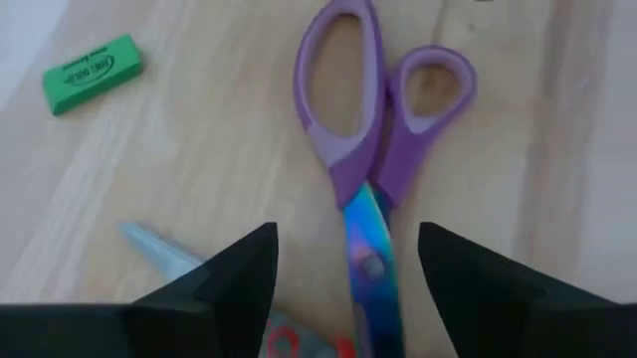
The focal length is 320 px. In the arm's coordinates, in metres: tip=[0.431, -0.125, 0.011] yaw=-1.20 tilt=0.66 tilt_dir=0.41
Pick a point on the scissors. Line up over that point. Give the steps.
Scissors: pixel (368, 195)
Going straight down, the gripper lands at: (350, 239)
Gap right in the picture ≈ 0.007 m
Gap up in the picture ≈ 0.015 m
Picture right, in the arm's axes = (cos(yaw), sin(yaw)) = (cos(-1.20), sin(-1.20)) = (0.362, -0.932)
Picture up, in the arm's axes = (-sin(yaw), cos(yaw)) = (0.932, 0.362)
Move = gap right × picture right + gap up × picture up = 0.007 × (0.362, -0.932) + 0.015 × (0.932, 0.362) = (0.017, -0.001) m
Goal = tip + move = (0.431, -0.125) + (0.017, -0.001) = (0.448, -0.126) m
Distance to move = √(0.017² + (-0.001)²) = 0.017 m
Lined up to begin with (within 0.02 m)? 0.017 < 0.02, so yes
